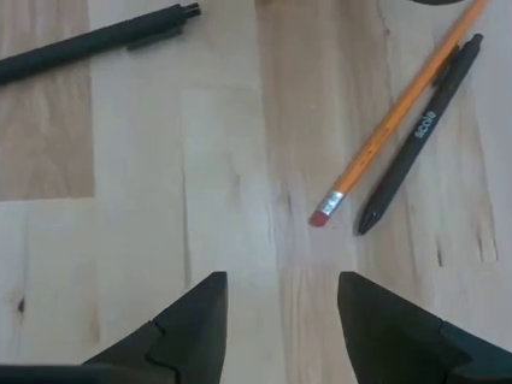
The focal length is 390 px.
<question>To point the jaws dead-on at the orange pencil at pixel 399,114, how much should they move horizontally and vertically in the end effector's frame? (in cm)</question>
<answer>right 7.4 cm, up 3.4 cm</answer>
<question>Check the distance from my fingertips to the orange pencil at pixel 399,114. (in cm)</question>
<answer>15.3 cm</answer>
